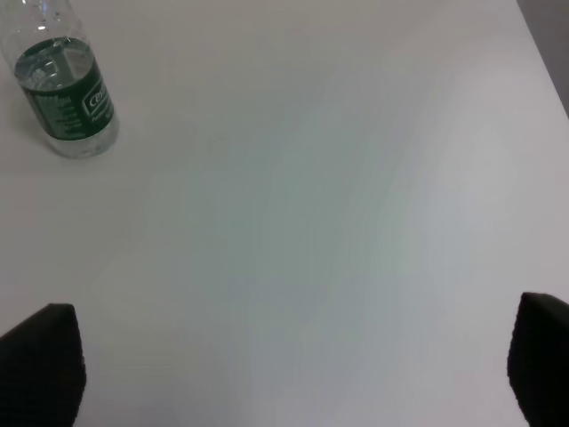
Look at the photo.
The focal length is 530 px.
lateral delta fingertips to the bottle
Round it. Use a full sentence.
For the fingers to line up with the bottle, the hand should shift 17 cm to the left.

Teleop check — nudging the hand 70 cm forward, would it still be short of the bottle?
no

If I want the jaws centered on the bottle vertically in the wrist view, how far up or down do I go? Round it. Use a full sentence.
In the gripper's frame, the bottle sits relative to its pointing line, up or down, at 4 cm up.

